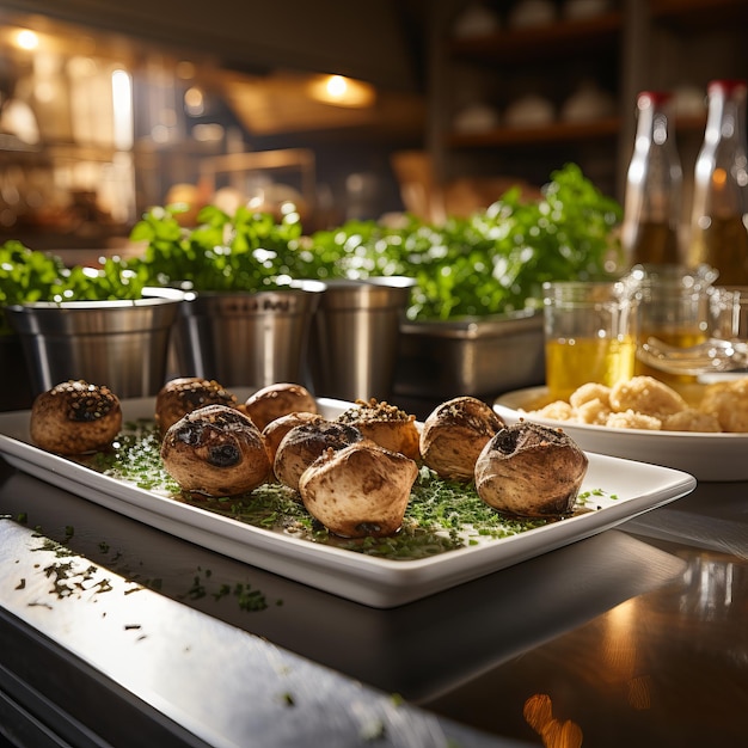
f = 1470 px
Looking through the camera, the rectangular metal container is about 42.4 inches away.
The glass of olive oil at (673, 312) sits 42.4 inches from the camera.
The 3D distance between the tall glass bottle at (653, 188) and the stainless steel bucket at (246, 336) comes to 17.1 inches.
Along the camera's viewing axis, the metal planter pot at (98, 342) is 38.2 inches out.
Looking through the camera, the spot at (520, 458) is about 29.2 inches away.
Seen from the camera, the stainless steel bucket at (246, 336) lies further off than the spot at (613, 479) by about 8.6 inches.
